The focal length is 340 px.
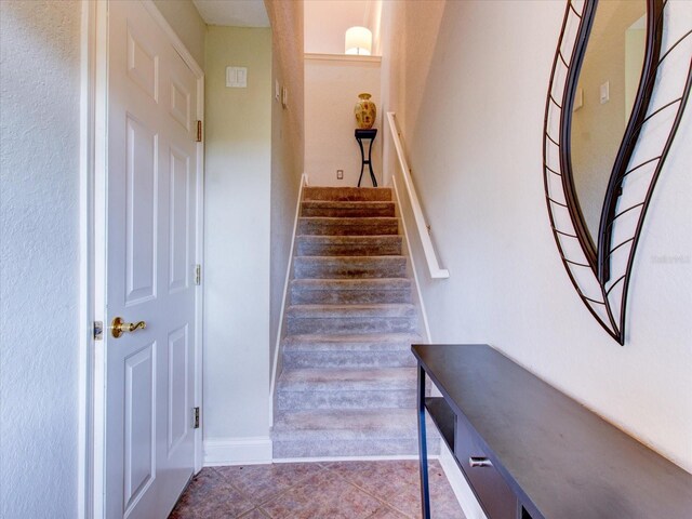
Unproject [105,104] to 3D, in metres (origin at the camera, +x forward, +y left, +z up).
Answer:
(0.97, 0.69, 0.45)

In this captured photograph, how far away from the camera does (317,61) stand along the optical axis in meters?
4.79

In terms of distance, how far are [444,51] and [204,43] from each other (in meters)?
1.25

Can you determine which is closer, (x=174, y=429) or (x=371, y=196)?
(x=174, y=429)

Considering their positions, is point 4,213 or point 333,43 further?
point 333,43

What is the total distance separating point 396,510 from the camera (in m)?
1.50

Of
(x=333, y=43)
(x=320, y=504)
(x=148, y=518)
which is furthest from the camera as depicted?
(x=333, y=43)

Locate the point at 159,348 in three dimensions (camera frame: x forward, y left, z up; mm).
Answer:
(1328, 731, -350)

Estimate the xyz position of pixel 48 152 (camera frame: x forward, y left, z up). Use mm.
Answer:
(794, 699, 250)

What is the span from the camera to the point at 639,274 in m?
0.65

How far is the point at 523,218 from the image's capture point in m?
1.07

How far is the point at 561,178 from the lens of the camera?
2.79ft

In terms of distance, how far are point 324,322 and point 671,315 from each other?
6.57ft

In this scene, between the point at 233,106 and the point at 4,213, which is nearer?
the point at 4,213

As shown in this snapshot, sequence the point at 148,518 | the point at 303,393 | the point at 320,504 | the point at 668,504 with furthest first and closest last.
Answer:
1. the point at 303,393
2. the point at 320,504
3. the point at 148,518
4. the point at 668,504

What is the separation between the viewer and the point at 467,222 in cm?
153

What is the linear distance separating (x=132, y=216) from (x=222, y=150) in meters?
0.73

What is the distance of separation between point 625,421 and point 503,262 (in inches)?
23.6

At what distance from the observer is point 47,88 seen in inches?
31.1

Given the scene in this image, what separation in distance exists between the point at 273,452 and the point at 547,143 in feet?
6.09

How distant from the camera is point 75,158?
890 mm

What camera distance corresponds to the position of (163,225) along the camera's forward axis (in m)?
1.35

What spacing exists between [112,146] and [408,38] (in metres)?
2.62
